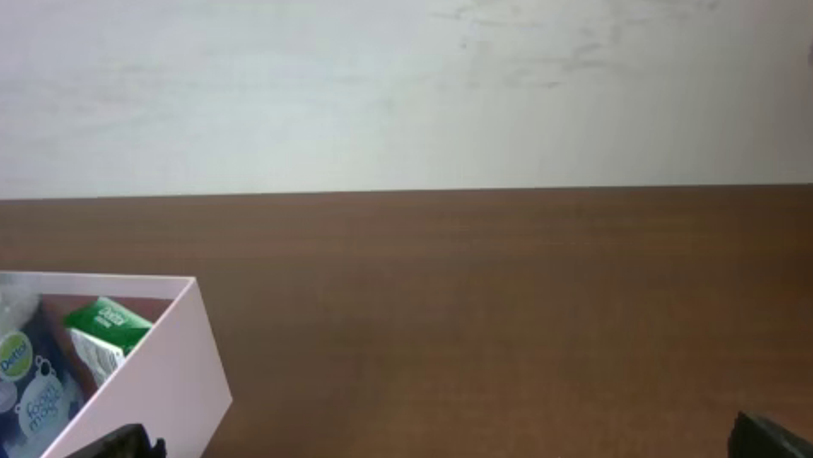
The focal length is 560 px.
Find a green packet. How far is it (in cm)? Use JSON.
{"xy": [108, 328], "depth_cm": 27.4}
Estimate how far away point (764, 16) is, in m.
0.519
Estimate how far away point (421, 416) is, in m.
0.332
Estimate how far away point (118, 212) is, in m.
0.619
